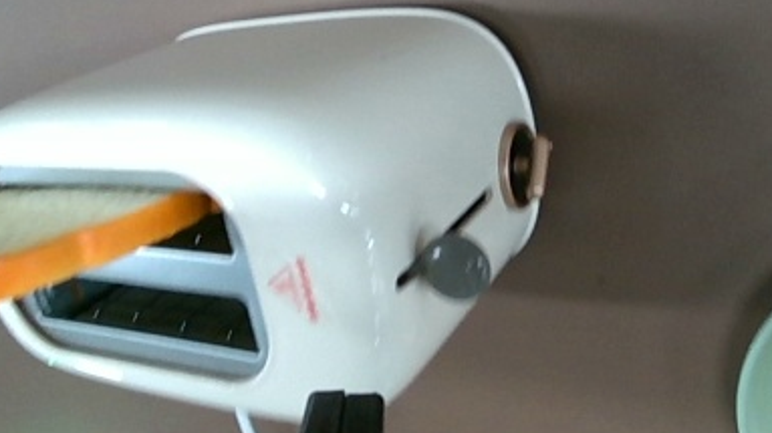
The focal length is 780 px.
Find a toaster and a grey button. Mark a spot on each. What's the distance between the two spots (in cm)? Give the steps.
Toaster: pixel (333, 170), depth ≈ 24.9 cm
Grey button: pixel (456, 266), depth ≈ 25.2 cm
Offset in the image plane ≈ 5.0 cm
Depth offset = 25.2 - 24.9 = 0.3 cm
Straight-line distance = √(offset in the image plane² + depth offset²) = √(5.0² + 0.3²) = 5.0 cm
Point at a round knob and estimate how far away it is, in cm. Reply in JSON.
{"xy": [523, 166], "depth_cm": 33.6}
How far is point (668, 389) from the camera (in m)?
0.39
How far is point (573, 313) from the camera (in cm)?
40.3
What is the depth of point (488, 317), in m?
0.43
